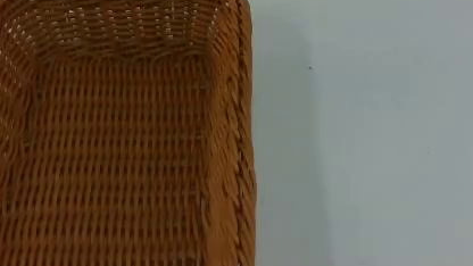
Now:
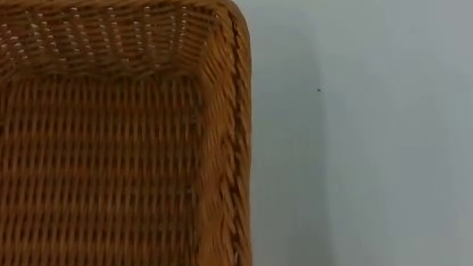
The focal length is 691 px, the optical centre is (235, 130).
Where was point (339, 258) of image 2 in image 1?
[330, 186]
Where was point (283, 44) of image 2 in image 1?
[278, 36]
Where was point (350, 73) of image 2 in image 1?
[336, 54]
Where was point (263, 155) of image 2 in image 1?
[262, 113]
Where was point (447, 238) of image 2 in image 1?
[423, 169]
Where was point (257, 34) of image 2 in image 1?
[256, 29]
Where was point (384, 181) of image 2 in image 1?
[367, 129]
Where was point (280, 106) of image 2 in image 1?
[276, 78]
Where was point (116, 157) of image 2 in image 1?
[136, 115]
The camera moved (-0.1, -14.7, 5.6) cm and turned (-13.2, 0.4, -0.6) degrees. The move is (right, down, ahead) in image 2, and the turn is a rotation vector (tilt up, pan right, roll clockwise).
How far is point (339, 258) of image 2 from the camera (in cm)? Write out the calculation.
Same point in image 1: (330, 186)
Lens distortion: small
Corrected for the turn = (330, 186) rotated by (13.2, -0.4, 0.6) degrees = (326, 27)
Shift in y = 27 - 258 = -231 px
Pixels from centre = 27 - 130 = -103 px
Depth = (focal length * move down - pixels from centre * move ahead) / shift = (691 * (-14.7) - (-103) * 5.6) / (-231) = (-10157.7 - (-576.8)) / (-231) = -9580.9 / (-231) = 41.5 cm
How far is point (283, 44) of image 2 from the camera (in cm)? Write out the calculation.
Same point in image 1: (278, 36)
Lens distortion: small
Corrected for the turn = (278, 36) rotated by (13.2, -0.4, 0.6) degrees = (278, -134)
Shift in y = -134 - 44 = -178 px
Pixels from centre = -134 - 130 = -264 px
Depth = (focal length * move down - pixels from centre * move ahead) / shift = (691 * (-14.7) - (-264) * 5.6) / (-178) = (-10157.7 - (-1478.4)) / (-178) = -8679.3 / (-178) = 48.8 cm
